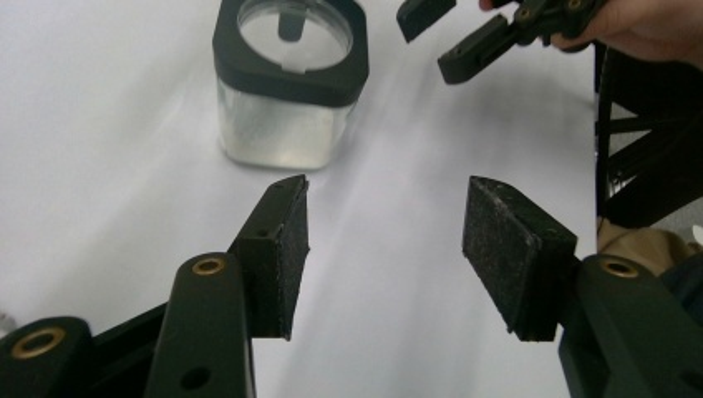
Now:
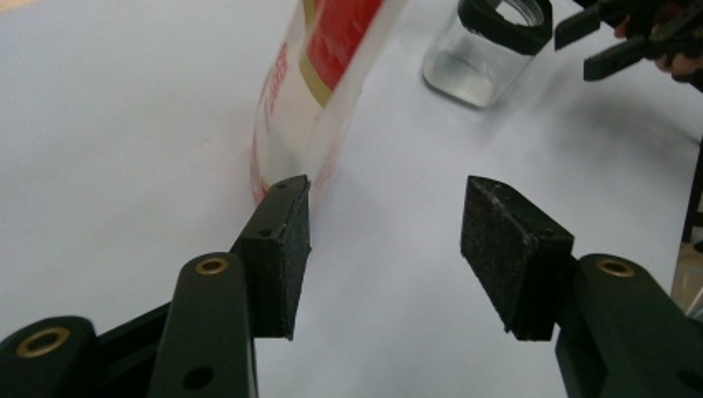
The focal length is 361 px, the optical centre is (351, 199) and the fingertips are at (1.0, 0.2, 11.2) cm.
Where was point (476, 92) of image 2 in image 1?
[306, 150]
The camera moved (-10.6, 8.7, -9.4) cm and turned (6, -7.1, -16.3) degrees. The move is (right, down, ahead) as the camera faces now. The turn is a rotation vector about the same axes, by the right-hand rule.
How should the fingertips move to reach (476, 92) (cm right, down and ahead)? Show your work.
Same point in image 1: (306, 150)
Lens distortion: small
Without the rotation = (306, 150) rotated by (-6, 7.1, 16.3) degrees = (361, 184)
Parallax in x = 361 − 476 = -115 px
Pixels from centre = 361 − 351 = 10 px
Depth = (focal length × move right − pixels from centre × move ahead) / parallax = (361 × (-10.6) − 10 × (-9.4)) / (-115) = (-3826.6 − (-94)) / (-115) = -3732.6 / (-115) = 32.5 cm
Right of the camera = (x − centre x) × depth / focal length = (476 − 351) × 32.5 / 361 = 11.3 cm
Down from the camera = (y − centre y) × depth / focal length = (92 − 199) × 32.5 / 361 = -9.6 cm
From the fingertips = (right, down, depth) − fingertips = (11.3, -9.6, 32.5) − (1.0, 0.2, 11.2) = (10.3, -9.8, 21.3) cm
Would the fingertips close on that exact spot? no
